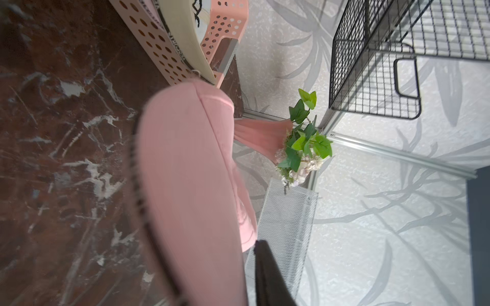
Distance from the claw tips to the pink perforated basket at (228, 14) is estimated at 41.1 centimeters.
